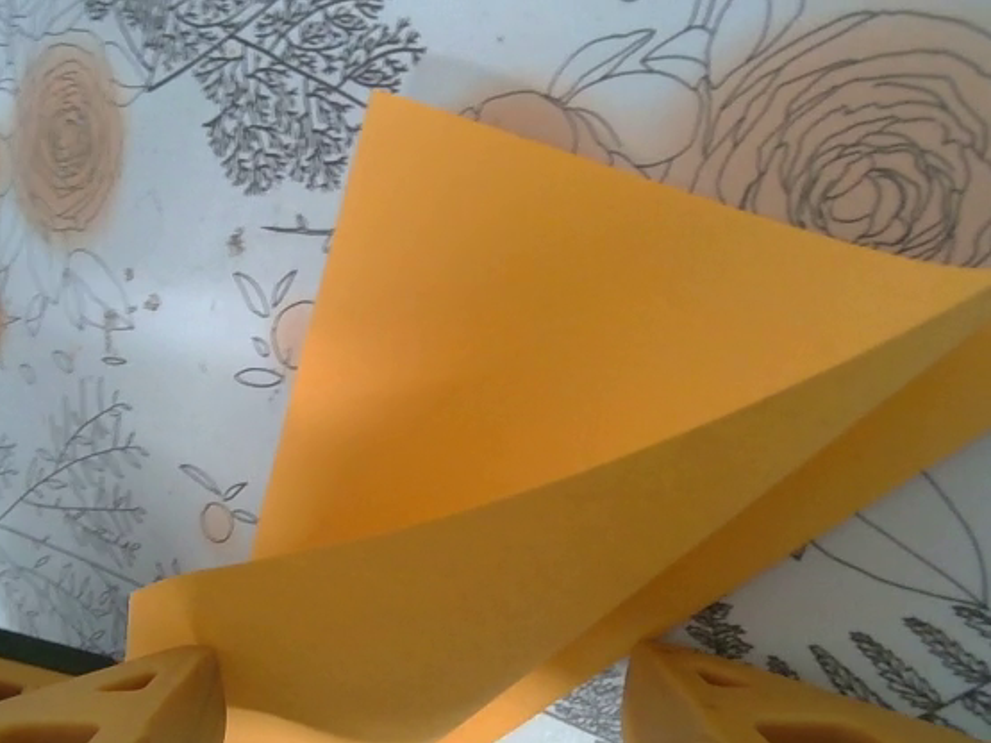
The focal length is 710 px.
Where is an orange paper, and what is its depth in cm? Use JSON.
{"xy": [591, 388], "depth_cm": 8.8}
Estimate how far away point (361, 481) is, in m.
0.109
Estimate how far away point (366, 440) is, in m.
0.108
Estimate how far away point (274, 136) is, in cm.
11.8
